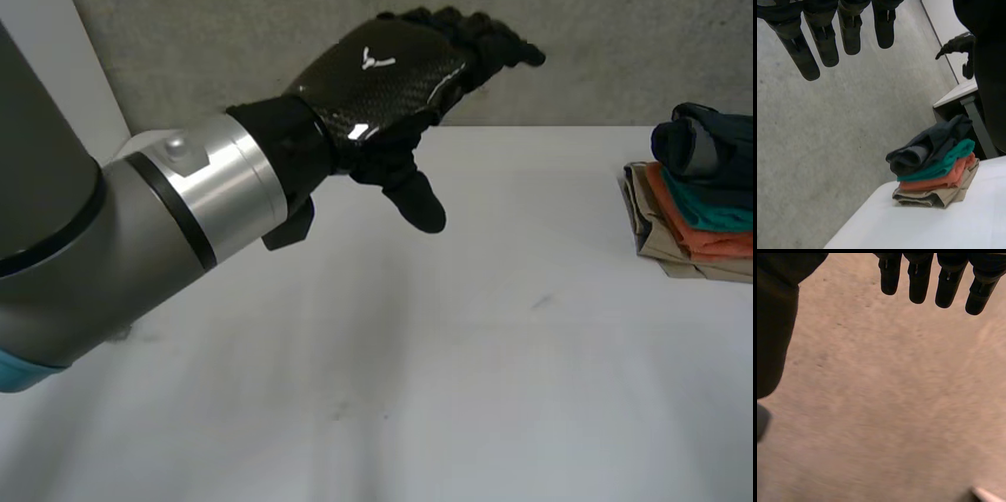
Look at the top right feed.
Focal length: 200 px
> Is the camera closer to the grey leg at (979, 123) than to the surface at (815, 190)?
no
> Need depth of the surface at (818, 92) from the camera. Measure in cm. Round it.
89 cm
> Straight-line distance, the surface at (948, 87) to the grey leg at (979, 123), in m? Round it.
0.82 m
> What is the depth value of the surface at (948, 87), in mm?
2291 mm
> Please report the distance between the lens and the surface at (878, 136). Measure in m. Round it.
1.09 m
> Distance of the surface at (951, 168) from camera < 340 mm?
no
